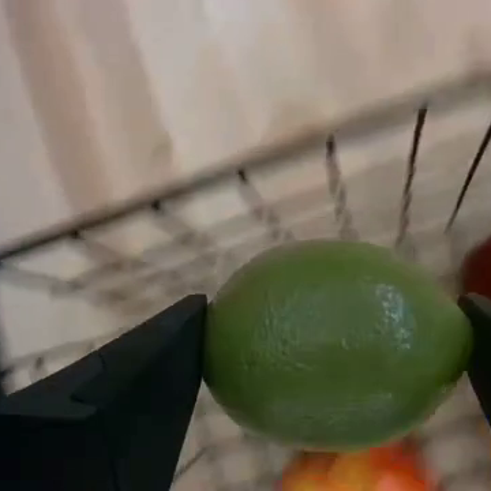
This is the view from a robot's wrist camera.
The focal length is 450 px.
Operator: the green lime seen at (334, 343), width
Robot: 2.2 in
